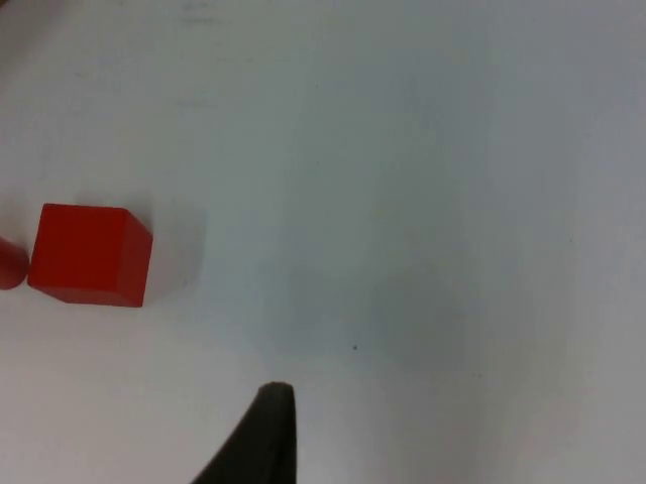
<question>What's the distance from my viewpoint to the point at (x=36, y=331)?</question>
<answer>approximately 14.8 inches</answer>
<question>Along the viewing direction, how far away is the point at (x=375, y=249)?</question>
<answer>approximately 15.0 inches</answer>
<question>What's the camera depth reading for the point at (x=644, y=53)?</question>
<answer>approximately 16.2 inches</answer>
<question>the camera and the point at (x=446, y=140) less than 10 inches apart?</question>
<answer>nope</answer>
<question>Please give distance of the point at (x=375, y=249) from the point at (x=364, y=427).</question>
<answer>approximately 4.2 inches</answer>
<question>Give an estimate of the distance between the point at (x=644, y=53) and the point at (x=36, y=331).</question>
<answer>approximately 16.9 inches</answer>
